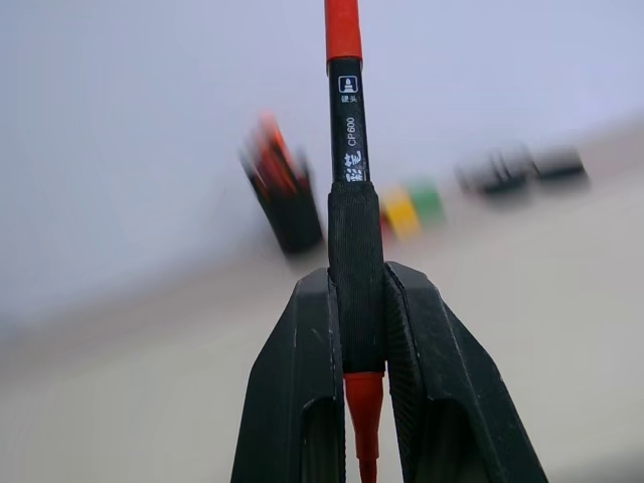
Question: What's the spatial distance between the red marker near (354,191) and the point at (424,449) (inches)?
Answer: As the crow flies, the red marker near (354,191) to the point at (424,449) is 2.4 inches.

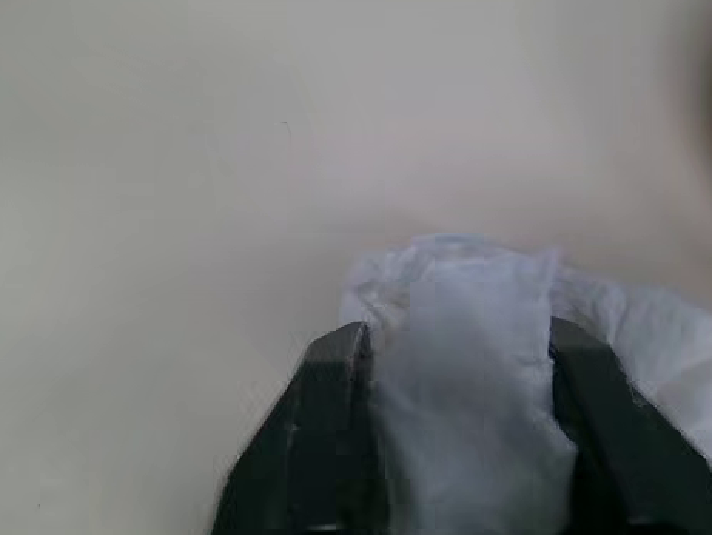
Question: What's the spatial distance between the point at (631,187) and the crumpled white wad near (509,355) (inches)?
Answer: As the crow flies, the point at (631,187) to the crumpled white wad near (509,355) is 3.3 inches.

